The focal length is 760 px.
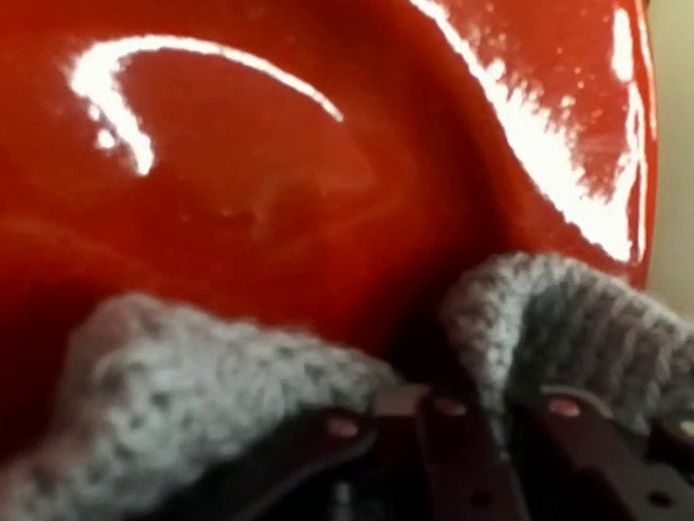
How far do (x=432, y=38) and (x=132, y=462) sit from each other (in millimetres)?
87

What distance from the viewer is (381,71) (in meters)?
0.140

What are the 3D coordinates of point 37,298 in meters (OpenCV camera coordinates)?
(-0.052, 0.006, 0.127)

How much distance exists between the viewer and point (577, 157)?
0.160 m

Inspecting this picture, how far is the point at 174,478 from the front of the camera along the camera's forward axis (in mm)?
110

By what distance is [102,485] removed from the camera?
102 millimetres

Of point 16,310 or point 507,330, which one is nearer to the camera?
point 16,310

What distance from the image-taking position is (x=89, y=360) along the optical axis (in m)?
0.115

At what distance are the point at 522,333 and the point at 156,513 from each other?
85mm

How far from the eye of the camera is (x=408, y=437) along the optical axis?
125 millimetres

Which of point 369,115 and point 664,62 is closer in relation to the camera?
point 369,115

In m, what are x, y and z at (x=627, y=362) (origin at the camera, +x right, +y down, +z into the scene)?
(0.053, 0.020, 0.146)

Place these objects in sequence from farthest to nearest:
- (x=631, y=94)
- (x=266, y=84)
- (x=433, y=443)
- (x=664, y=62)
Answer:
(x=664, y=62) > (x=631, y=94) > (x=266, y=84) > (x=433, y=443)

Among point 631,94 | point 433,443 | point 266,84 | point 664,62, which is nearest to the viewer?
point 433,443

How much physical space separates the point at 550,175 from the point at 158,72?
0.267 ft

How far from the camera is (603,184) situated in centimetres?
16.6

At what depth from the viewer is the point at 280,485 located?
4.05 inches

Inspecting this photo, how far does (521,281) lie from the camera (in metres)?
0.155

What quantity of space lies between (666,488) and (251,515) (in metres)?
0.054

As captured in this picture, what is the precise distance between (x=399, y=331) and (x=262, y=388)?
0.155ft

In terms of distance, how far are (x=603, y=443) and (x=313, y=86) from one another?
7.8 cm

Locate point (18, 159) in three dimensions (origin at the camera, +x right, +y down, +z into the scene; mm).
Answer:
(-51, -16, 117)

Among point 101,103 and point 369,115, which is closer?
point 101,103
